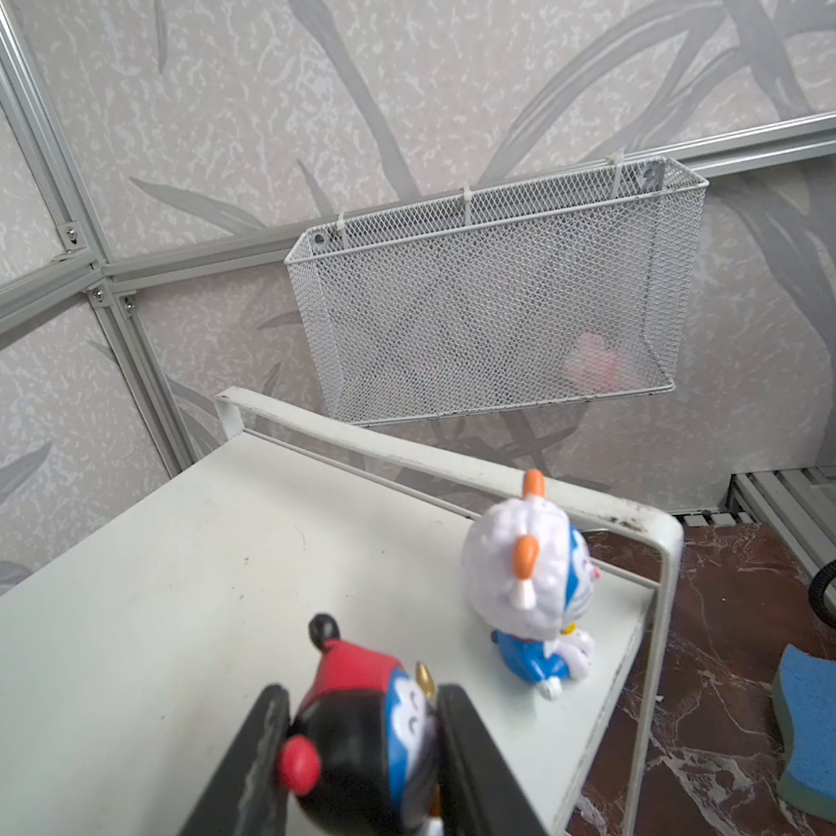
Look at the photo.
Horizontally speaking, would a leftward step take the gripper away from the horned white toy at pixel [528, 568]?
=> Yep.
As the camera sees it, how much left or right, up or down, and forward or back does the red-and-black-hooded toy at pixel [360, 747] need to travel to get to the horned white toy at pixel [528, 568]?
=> 0.034 m right, 0.021 m up, 0.021 m forward.
